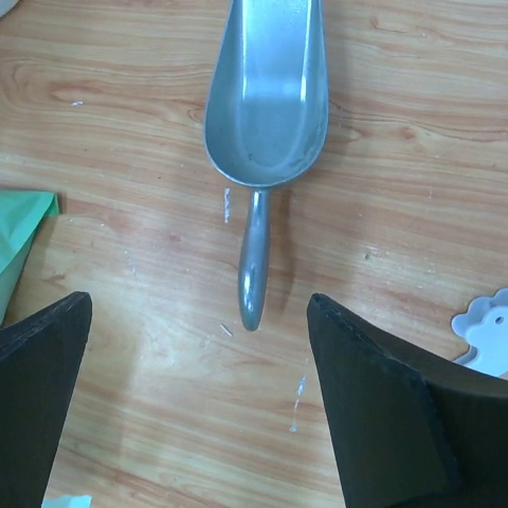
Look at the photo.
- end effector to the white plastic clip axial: 2in.
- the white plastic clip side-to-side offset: 7in right.
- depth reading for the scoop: 11in.
